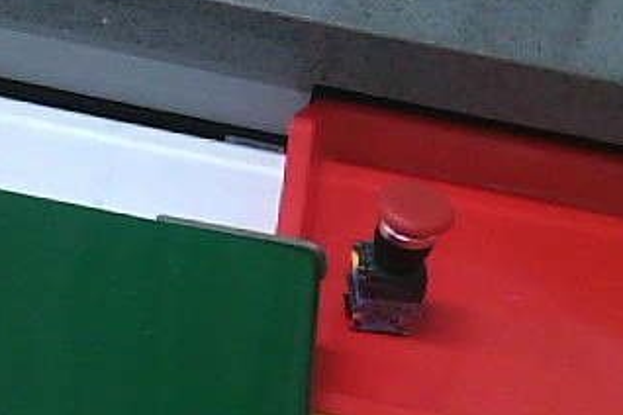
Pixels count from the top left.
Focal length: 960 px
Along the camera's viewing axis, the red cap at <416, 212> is 45 cm out.
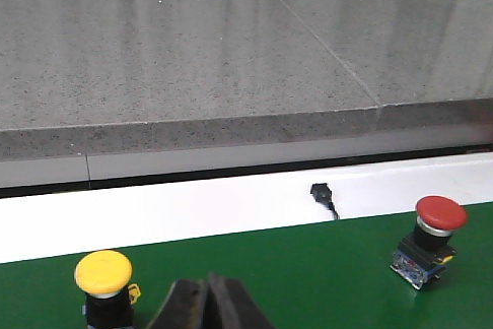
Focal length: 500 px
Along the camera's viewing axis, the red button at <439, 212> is 40 cm out.
